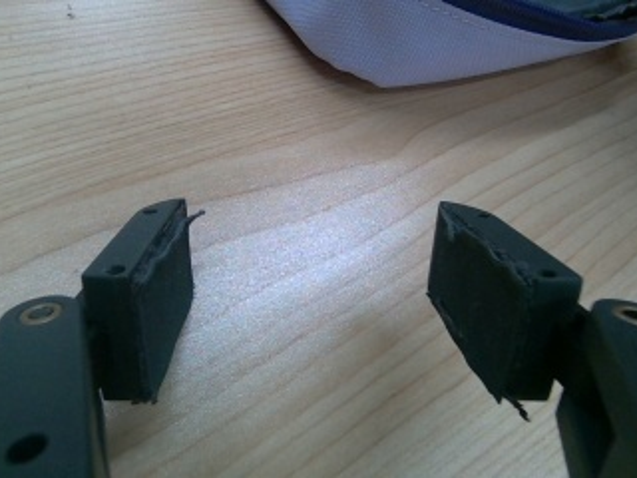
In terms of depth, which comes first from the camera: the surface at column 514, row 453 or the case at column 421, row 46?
The surface at column 514, row 453 is in front.
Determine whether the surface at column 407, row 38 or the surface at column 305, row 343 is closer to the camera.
The surface at column 305, row 343.
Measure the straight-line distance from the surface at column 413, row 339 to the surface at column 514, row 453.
It's about 3.6 centimetres.
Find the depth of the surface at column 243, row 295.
I'd say 10.7 centimetres.
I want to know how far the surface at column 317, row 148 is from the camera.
That's 13.7 centimetres.
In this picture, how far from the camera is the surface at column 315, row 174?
It's about 13.2 centimetres away.
